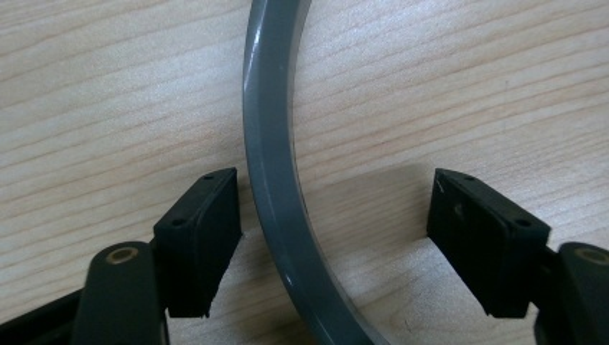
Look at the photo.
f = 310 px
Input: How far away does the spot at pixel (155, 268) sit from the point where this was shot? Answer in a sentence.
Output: The z-distance from the camera to the spot at pixel (155, 268) is 6.1 cm.
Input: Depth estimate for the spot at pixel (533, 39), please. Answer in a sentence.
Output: From the viewpoint of this photo, the spot at pixel (533, 39) is 10.6 cm away.
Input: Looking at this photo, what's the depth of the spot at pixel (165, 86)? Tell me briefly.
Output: The spot at pixel (165, 86) sits 10.6 cm from the camera.
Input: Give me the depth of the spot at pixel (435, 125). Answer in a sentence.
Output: The distance between the lens and the spot at pixel (435, 125) is 10.6 cm.
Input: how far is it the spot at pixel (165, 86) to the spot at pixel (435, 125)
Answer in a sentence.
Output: A straight line from the spot at pixel (165, 86) to the spot at pixel (435, 125) would be 9.3 cm long.
